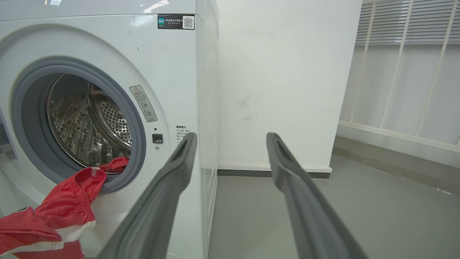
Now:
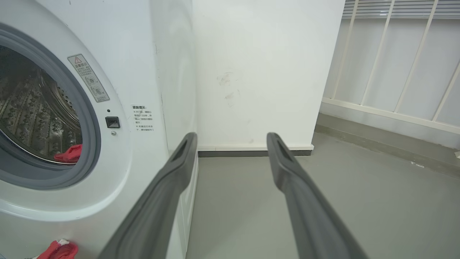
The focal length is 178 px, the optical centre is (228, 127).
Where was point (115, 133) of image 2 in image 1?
[158, 148]
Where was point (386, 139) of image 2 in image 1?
[408, 163]
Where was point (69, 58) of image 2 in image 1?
[130, 88]
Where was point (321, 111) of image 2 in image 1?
[339, 134]
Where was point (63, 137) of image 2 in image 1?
[101, 151]
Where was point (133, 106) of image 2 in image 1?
[176, 126]
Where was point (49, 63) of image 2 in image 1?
[114, 91]
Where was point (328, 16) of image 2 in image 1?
[341, 46]
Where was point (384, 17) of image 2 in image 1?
[398, 43]
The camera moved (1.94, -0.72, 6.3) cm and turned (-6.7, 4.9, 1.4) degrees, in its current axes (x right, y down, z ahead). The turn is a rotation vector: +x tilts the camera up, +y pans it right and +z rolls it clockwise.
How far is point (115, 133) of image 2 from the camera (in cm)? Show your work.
Match in image 1: (158, 148)
Lens distortion: small
Without the rotation = (158, 148) rotated by (6.7, -4.9, -1.4) degrees = (141, 129)
Disparity in x = 141 − 115 = 26 px
Pixels from centre = 141 − 228 = -87 px
Depth = (focal length × move right − pixels from centre × move ahead) ÷ disparity = (178 × 1.94 − (-87) × 6.3) ÷ 26 = (345.32 − (-548.1)) ÷ 26 = 893.42 ÷ 26 = 34.4 cm
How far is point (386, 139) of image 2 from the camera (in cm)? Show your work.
Match in image 1: (408, 163)
Lens distortion: too large to triangulate
Depth ≈ 123.3 cm
